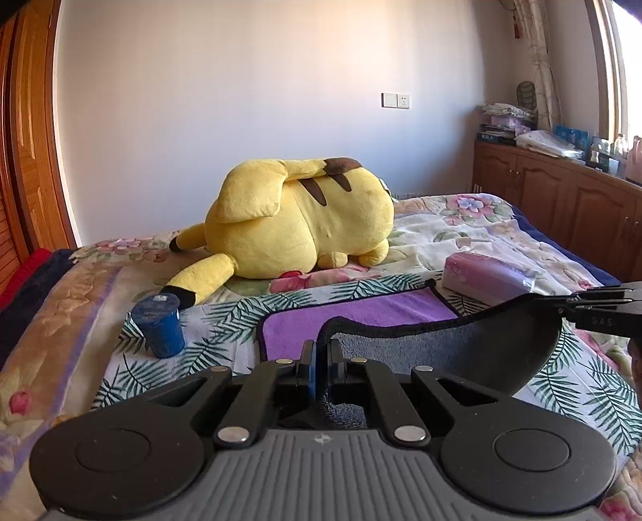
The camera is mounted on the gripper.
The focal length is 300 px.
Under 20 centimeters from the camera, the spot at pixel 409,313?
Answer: No
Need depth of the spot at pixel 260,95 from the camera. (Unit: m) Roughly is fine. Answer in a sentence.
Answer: From the lens, the spot at pixel 260,95 is about 1.23 meters away.
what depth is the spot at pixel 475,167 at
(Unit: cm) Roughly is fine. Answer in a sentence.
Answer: The spot at pixel 475,167 lies at roughly 162 centimeters from the camera.
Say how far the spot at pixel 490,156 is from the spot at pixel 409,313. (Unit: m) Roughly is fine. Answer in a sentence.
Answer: The actual distance between the spot at pixel 490,156 and the spot at pixel 409,313 is close to 1.56 meters.
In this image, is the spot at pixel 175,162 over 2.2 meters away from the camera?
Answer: No
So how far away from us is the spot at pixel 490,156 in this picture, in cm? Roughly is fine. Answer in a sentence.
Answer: In camera coordinates, the spot at pixel 490,156 has a depth of 146 centimeters.
